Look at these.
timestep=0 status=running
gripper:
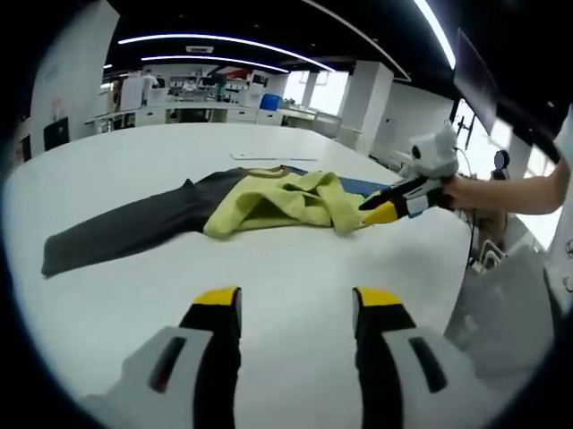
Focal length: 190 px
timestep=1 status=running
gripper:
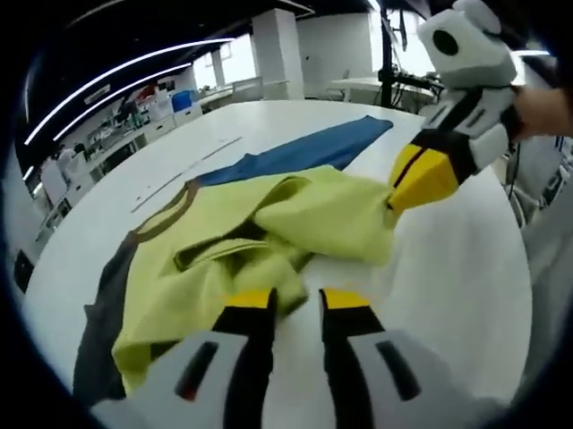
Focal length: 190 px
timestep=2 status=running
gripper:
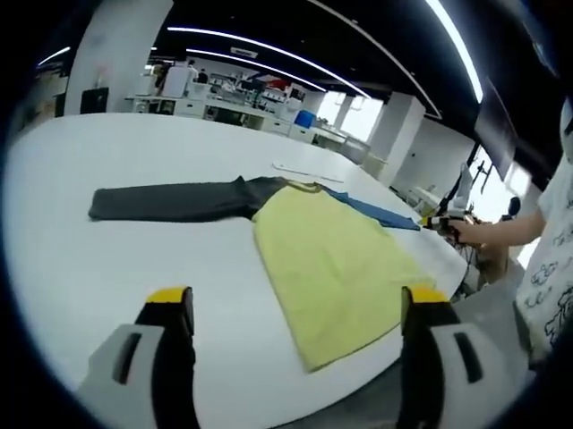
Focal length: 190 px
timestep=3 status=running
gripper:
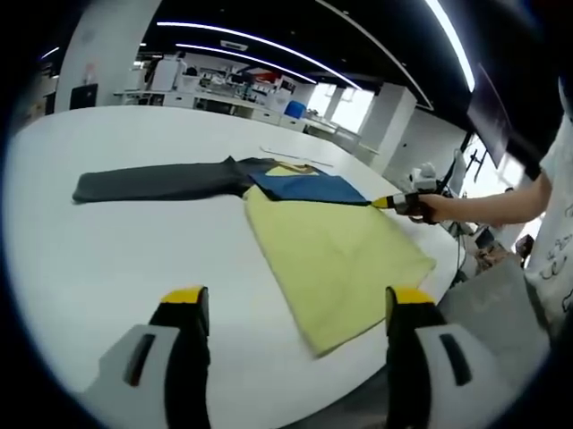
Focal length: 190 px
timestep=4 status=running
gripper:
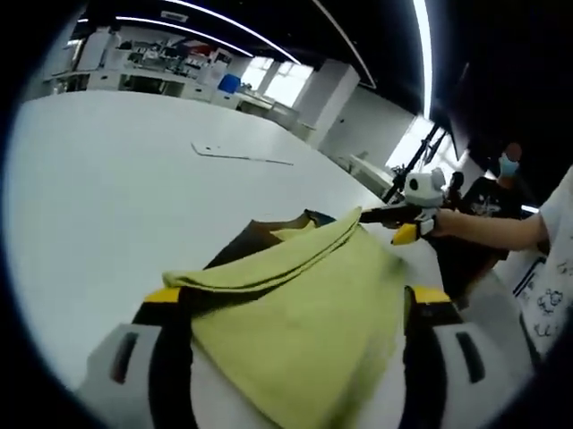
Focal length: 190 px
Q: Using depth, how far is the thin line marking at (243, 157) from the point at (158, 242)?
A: 29.9cm.
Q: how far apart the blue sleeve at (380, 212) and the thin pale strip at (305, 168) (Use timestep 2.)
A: 32.2cm.
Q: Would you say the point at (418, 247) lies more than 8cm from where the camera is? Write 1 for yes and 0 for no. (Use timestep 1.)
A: 1
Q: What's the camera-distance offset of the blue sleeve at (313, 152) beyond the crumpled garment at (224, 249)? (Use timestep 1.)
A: 16.6cm.
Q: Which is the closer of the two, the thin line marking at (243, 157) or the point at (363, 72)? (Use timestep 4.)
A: The thin line marking at (243, 157).
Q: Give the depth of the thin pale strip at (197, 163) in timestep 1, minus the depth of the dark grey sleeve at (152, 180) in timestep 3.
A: 10.0cm.
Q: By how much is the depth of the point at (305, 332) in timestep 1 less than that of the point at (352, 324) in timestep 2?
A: 10.0cm.
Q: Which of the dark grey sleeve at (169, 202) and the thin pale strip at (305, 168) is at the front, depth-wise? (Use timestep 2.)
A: The dark grey sleeve.
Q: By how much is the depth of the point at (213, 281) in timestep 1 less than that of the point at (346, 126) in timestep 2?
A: 580.4cm.
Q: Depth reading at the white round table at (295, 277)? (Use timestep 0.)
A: 21.1cm.
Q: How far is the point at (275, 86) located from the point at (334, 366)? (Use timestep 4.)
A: 673.2cm.
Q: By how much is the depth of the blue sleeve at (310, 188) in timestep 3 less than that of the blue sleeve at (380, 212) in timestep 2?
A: 18.6cm.
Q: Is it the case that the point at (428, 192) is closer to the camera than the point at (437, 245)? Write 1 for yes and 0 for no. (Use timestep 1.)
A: 1
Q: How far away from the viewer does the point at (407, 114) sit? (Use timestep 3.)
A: 388.6cm.
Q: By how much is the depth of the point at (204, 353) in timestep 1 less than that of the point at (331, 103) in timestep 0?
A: 514.1cm.
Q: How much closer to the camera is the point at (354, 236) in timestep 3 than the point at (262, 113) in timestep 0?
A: 198.1cm.
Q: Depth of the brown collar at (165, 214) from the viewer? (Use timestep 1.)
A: 20.9cm.
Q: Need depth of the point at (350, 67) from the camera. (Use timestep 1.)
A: 358.5cm.
